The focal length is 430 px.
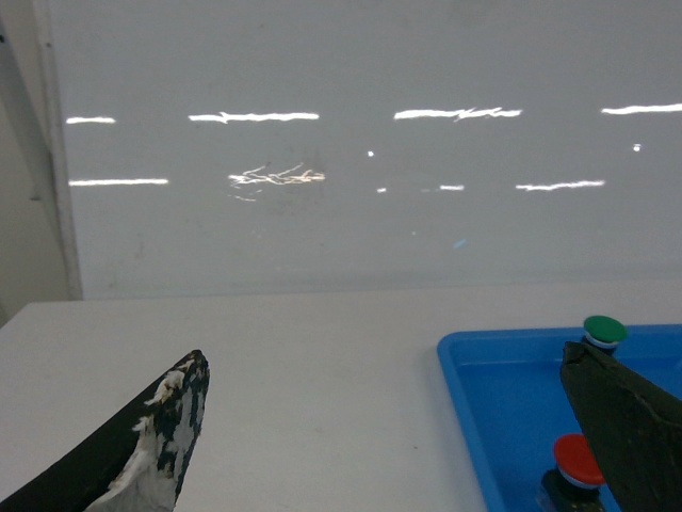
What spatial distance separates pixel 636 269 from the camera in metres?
0.67

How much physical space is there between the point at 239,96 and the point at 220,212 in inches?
6.26

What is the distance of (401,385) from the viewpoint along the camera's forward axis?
460 millimetres

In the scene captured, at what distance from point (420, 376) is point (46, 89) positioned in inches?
23.61

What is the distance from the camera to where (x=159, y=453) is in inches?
2.99

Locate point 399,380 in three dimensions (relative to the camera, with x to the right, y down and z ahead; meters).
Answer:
(0.051, 0.121, 0.466)

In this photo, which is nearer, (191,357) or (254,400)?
(191,357)

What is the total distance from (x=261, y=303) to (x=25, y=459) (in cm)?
29.9

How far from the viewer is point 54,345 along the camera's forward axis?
52.9 centimetres

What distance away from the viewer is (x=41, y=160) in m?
0.59

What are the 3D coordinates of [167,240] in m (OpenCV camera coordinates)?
(-0.261, -0.040, 0.611)

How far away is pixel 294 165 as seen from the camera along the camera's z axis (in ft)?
1.97

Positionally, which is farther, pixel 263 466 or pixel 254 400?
pixel 254 400

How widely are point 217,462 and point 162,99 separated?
457 millimetres

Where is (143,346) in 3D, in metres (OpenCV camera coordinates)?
(-0.254, 0.094, 0.523)

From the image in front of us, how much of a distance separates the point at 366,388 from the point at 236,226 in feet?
0.99

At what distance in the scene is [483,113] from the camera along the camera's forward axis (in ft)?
1.96

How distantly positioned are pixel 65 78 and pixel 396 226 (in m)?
0.48

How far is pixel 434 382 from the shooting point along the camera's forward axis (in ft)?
1.51

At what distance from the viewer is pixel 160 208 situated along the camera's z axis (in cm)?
59.9

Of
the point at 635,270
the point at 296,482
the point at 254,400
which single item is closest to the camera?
the point at 296,482

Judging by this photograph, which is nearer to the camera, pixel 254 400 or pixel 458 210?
pixel 254 400

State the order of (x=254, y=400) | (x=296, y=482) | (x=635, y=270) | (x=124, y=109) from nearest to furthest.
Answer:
1. (x=296, y=482)
2. (x=254, y=400)
3. (x=124, y=109)
4. (x=635, y=270)
